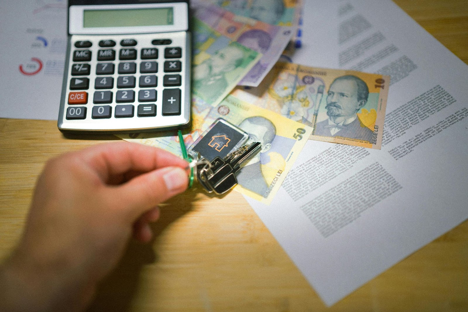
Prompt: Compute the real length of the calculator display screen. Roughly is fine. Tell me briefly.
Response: Roughly 3 inches.

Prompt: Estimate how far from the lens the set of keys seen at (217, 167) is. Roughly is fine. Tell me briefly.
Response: About 12 inches.

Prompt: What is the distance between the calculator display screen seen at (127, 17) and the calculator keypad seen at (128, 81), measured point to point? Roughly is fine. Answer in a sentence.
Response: It comes to 3 inches.

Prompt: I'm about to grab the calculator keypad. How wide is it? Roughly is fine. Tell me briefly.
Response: Somewhere near 4 inches.

